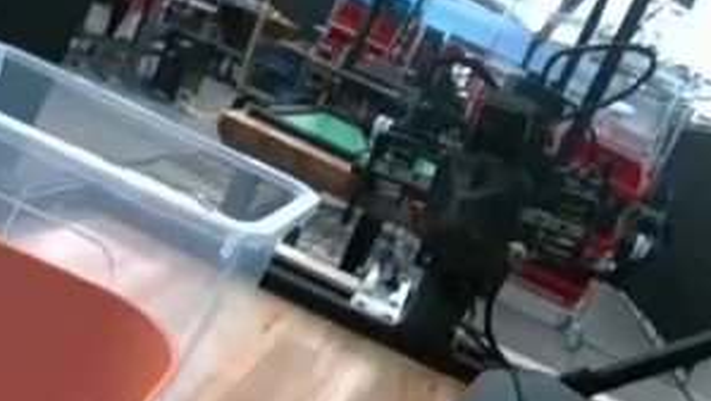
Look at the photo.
> What depth would a depth sensor at the camera report for the surface at x=246, y=368? Measure in cm. Answer in a sentence.
The picture puts the surface at x=246, y=368 at a depth of 60.3 cm.
> Is the surface at x=282, y=297 nearer to the camera than the surface at x=588, y=211, or the other way round? Answer in a sentence.
In the comparison between the surface at x=588, y=211 and the surface at x=282, y=297, the closer to the camera is the surface at x=588, y=211.
> How far away from the viewer does the surface at x=53, y=89 sit? Measure in cm. Answer in a sentence.
Along the camera's viewing axis, the surface at x=53, y=89 is 58.5 cm out.
> Let me know the depth of the surface at x=676, y=29. Measure in cm. Answer in a sentence.
Measured from the camera, the surface at x=676, y=29 is 490.7 cm away.
> How far off is the surface at x=163, y=68 from whoever took this picture? Measure in cm. Answer in a sentence.
In camera coordinates, the surface at x=163, y=68 has a depth of 526.9 cm.
> Guess how far the surface at x=676, y=120 is from the lens. Measure in cm. Answer in a sentence.
Looking through the camera, the surface at x=676, y=120 is about 489.9 cm away.
> Please give distance of the surface at x=246, y=368 from the surface at x=588, y=211. Measure in cm. Answer in a sentence.
Measured point to point, the surface at x=246, y=368 and the surface at x=588, y=211 are 29.5 cm apart.
